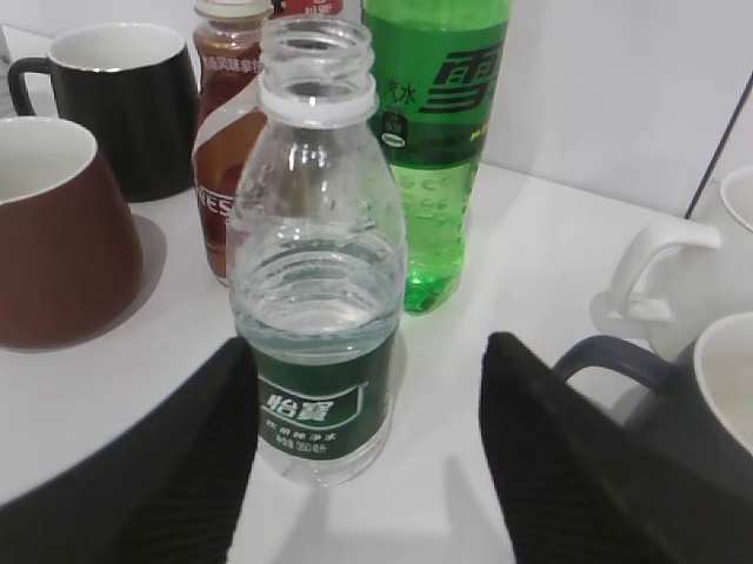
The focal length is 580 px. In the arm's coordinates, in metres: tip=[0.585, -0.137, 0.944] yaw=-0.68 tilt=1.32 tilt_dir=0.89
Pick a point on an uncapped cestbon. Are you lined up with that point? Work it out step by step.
Uncapped cestbon: at (317, 259)
Spot straight below the gripper: below the picture
Gap right in the picture ~ -0.015 m
Gap up in the picture ~ 0.043 m
Picture right, in the arm's axes = (cos(yaw), sin(yaw)) = (cos(-0.68), sin(-0.68)) = (0.778, -0.629)
Picture up, in the arm's axes = (-sin(yaw), cos(yaw)) = (0.629, 0.778)
Move = gap right * picture right + gap up * picture up = -0.015 * (0.778, -0.629) + 0.043 * (0.629, 0.778) = (0.015, 0.043) m
Target = tip + move = (0.585, -0.137) + (0.015, 0.043) = (0.600, -0.094) m
Distance to move = sqrt(0.015**2 + 0.043**2) = 0.046 m
Lined up (within 0.02 m)? 0.046 >= 0.02, so no
